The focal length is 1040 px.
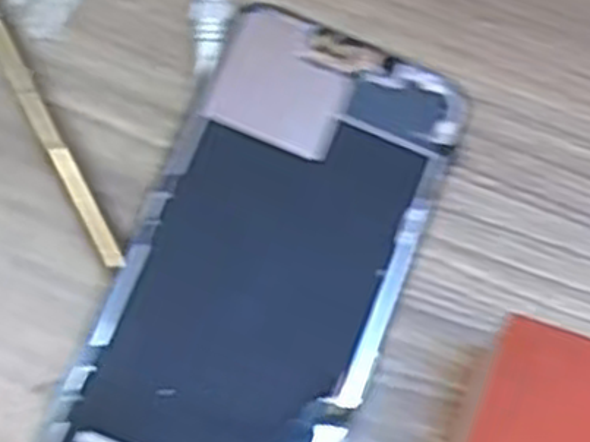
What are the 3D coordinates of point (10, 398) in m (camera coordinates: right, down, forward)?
(-0.071, 0.045, 0.263)

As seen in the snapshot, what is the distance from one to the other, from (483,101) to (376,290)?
2.38 inches

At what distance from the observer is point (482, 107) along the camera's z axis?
283 millimetres

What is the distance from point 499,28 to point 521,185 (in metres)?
0.047

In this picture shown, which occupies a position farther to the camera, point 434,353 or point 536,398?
point 434,353

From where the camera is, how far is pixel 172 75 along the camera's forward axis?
0.959ft

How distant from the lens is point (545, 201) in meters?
0.277

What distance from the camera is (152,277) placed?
0.264 meters

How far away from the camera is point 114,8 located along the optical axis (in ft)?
0.969

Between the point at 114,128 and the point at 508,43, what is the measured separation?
11.1 centimetres

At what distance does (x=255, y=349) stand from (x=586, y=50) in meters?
0.124

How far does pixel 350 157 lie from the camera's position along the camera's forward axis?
0.277 metres

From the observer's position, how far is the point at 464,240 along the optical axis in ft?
0.897

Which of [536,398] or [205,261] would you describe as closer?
[536,398]

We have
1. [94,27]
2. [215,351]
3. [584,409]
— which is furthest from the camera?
[94,27]

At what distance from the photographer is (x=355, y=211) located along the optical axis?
0.274m

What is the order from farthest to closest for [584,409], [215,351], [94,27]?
[94,27], [215,351], [584,409]

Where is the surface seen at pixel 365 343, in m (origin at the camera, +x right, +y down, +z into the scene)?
(0.018, 0.031, 0.265)

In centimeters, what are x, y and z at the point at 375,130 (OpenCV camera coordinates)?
(2.2, -2.4, 27.9)

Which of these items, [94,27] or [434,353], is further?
[94,27]

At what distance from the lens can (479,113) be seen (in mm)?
283

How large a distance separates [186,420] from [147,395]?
1.1cm

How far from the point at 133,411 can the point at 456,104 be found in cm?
11.7
